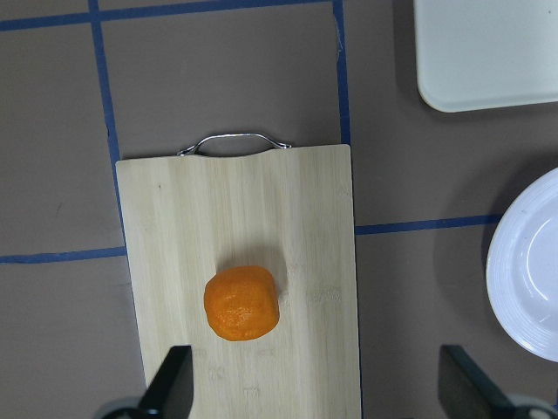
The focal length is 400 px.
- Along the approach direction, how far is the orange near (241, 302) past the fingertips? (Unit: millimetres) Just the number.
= 205
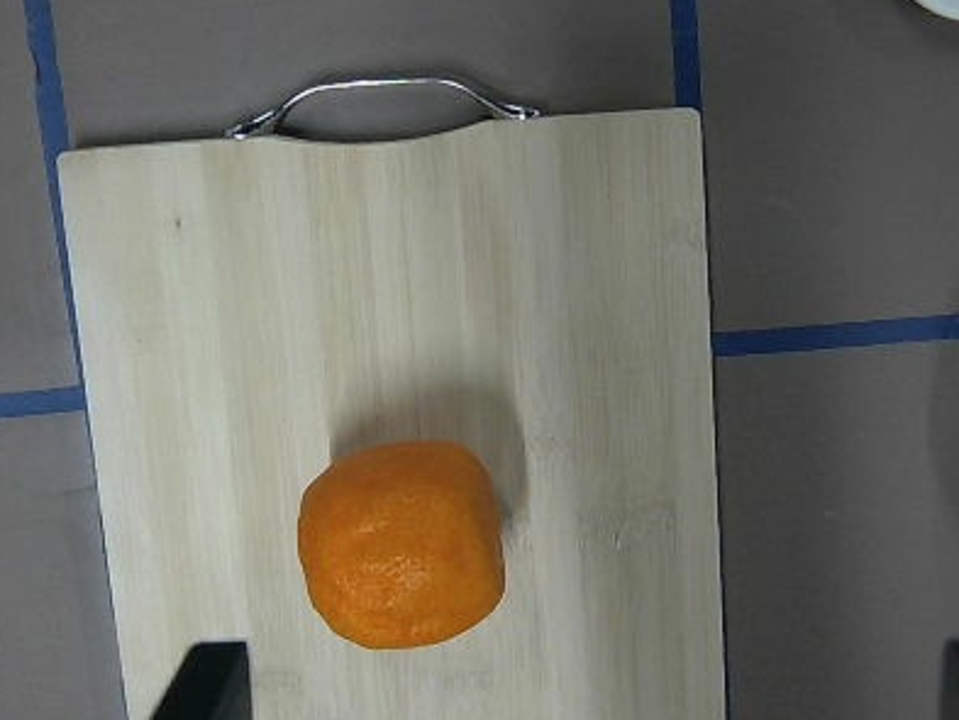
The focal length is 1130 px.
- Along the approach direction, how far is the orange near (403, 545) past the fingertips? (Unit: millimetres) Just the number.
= 210
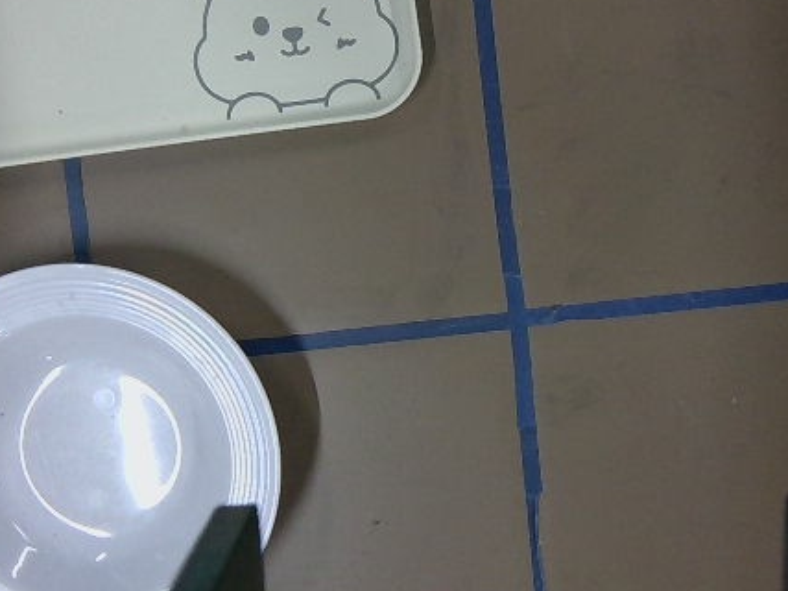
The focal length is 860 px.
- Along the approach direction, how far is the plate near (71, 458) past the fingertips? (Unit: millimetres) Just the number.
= 325
